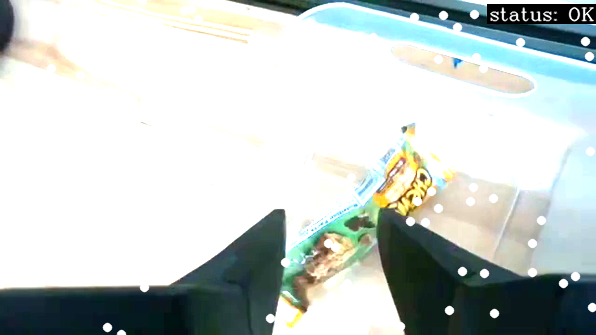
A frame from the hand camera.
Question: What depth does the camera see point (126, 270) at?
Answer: 21.6cm

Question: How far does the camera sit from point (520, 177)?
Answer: 17.3cm

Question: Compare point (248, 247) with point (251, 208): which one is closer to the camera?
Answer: point (248, 247)

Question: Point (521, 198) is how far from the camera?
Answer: 17.1cm

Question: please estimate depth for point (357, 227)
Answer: 15.6cm

